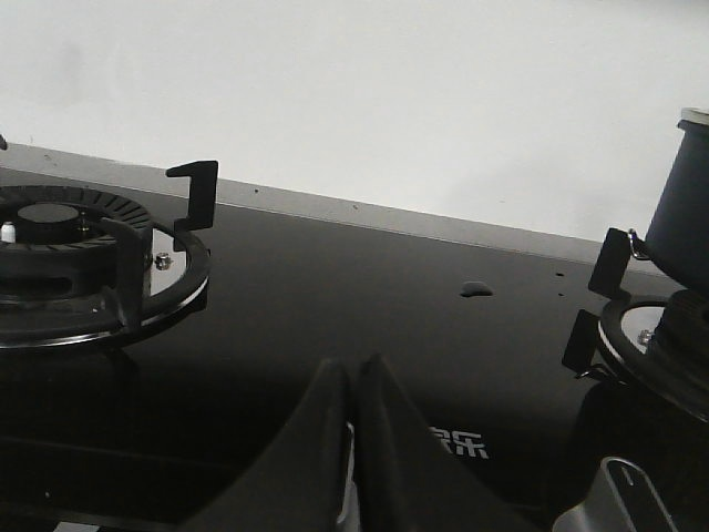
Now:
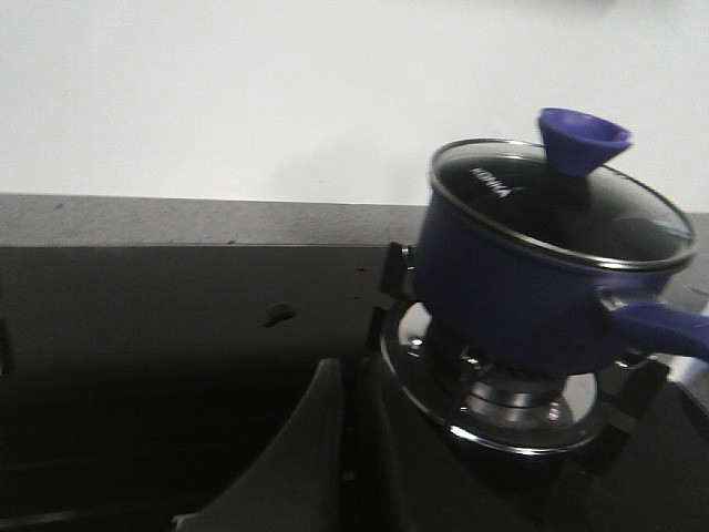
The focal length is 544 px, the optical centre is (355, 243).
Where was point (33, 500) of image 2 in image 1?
[237, 379]
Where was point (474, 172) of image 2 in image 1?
out of view
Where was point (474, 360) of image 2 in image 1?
out of view
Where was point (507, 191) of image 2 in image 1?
out of view
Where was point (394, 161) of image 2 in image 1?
[587, 187]
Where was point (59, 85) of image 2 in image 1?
[281, 76]
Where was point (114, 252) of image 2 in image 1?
[306, 225]
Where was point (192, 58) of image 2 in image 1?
[401, 59]
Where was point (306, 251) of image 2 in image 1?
[493, 254]
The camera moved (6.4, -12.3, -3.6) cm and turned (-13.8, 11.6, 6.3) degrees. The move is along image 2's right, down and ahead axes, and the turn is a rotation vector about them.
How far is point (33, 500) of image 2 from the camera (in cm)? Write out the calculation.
Match in image 1: (237, 379)
Lens distortion: small
With the camera's turn undone = (237, 379) rotated by (13.8, -11.6, -6.3) degrees = (130, 268)
Parallax in y = 268 - 500 = -232 px
Pixels from centre = 268 - 243 = 25 px
Depth = (focal length * move down - pixels from centre * move ahead) / parallax = (544 * (-12.3) - 25 * (-3.6)) / (-232) = (-6691.2 - (-90)) / (-232) = -6601.2 / (-232) = 28.5 cm
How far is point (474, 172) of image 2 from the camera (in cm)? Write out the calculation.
Match in image 1: out of view, so can't triangulate
Depth by eye: about 35.3 cm
